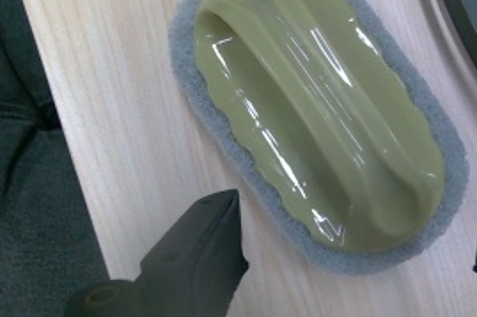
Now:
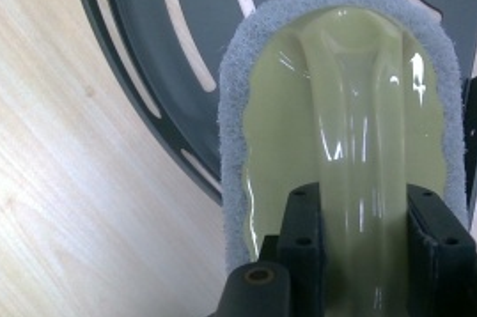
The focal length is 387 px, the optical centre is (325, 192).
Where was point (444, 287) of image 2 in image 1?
on the gripper
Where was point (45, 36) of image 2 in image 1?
out of view
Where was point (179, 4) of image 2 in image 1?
out of view
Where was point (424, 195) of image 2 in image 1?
on the gripper
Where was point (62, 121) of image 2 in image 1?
out of view
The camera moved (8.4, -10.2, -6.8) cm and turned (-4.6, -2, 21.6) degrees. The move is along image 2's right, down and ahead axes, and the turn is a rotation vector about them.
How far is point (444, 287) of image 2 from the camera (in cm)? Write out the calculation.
Same point in image 1: it moves with the camera, so can't triangulate
Estimated depth ≈ 7.7 cm
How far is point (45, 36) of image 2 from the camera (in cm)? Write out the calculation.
Same point in image 1: out of view, so can't triangulate
Estimated depth ≈ 22.0 cm
